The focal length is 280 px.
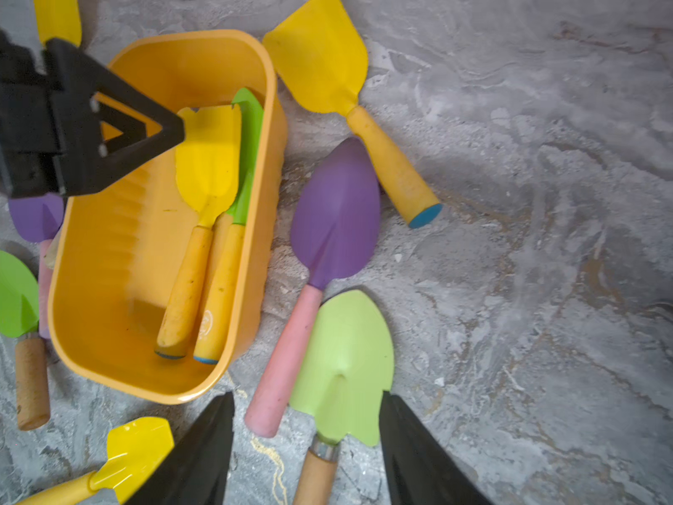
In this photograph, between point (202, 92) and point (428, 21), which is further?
point (202, 92)

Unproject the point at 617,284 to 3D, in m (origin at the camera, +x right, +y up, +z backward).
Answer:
(0.179, -0.019, -0.202)

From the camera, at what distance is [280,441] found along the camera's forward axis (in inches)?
8.85

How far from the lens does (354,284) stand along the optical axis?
9.04 inches

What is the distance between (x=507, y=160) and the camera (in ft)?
0.723

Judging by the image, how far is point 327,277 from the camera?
225 mm

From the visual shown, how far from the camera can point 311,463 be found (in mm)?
200

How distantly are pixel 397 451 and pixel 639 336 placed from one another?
0.676ft

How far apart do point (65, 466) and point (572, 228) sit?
48.1 centimetres

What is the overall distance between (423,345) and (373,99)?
0.626 ft

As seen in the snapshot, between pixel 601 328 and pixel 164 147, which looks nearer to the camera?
pixel 164 147

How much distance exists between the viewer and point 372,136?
0.713ft

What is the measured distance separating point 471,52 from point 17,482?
1.884ft

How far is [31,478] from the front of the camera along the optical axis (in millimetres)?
260

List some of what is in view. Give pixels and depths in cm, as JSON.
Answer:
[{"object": "purple shovel", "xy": [337, 209], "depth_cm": 22.5}, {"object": "light-green shovel", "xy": [343, 363], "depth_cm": 22.1}]

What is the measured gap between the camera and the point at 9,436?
0.270 m

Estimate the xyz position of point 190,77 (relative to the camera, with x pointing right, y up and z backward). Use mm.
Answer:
(-139, 154, -252)

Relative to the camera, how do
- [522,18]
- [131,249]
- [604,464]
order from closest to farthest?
[604,464] < [522,18] < [131,249]
